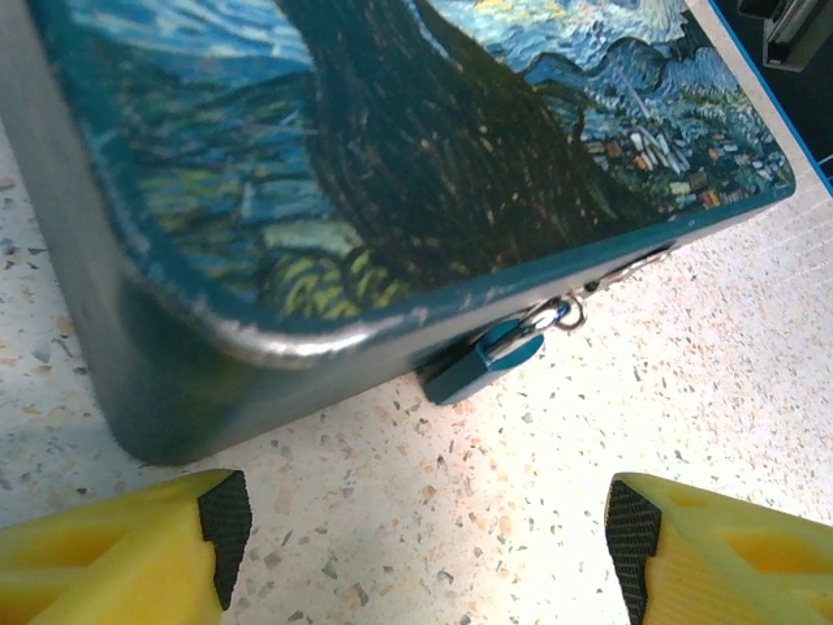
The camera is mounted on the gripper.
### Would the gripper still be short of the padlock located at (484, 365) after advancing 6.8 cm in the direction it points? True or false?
false

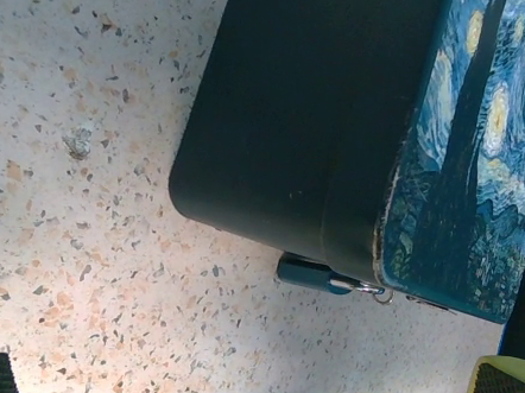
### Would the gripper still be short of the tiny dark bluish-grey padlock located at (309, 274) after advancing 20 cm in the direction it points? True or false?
false

